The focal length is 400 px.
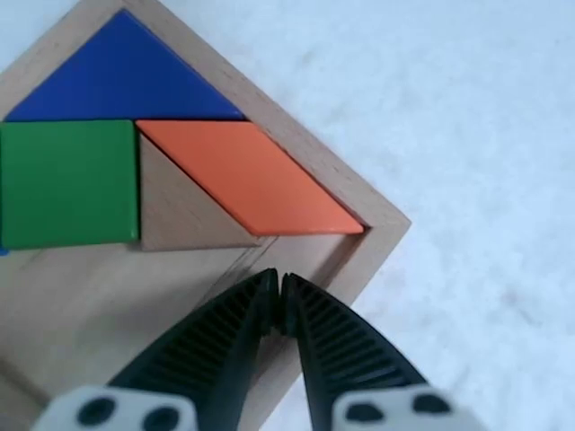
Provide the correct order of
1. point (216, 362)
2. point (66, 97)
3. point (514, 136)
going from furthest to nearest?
1. point (514, 136)
2. point (66, 97)
3. point (216, 362)

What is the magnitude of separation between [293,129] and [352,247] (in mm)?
40

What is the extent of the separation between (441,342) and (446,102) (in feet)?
0.262

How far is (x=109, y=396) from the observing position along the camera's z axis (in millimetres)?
72

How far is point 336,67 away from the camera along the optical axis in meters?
0.133

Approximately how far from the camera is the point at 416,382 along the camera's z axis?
0.082m

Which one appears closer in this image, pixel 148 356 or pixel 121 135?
pixel 148 356

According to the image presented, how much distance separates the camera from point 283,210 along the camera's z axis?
0.119 metres

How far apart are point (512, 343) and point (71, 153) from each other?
0.147m

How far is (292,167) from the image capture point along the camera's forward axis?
121 millimetres

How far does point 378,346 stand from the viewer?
9.2 centimetres

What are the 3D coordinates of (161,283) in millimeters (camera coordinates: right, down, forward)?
(-39, 20, 117)

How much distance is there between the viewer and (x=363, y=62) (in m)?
0.135

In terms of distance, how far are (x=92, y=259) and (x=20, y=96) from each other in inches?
1.94

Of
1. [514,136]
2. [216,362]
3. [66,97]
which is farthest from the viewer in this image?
[514,136]

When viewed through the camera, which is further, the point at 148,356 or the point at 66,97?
the point at 66,97

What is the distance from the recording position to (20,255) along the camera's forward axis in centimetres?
11.2

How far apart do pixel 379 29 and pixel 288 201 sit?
6.8 cm

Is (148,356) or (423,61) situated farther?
(423,61)

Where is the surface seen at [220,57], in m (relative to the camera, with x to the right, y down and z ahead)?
(-0.023, -0.047, 0.121)

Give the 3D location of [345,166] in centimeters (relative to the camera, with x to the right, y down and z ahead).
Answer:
(1.5, -1.5, 12.3)

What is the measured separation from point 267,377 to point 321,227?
0.046 meters

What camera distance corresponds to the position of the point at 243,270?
0.398ft
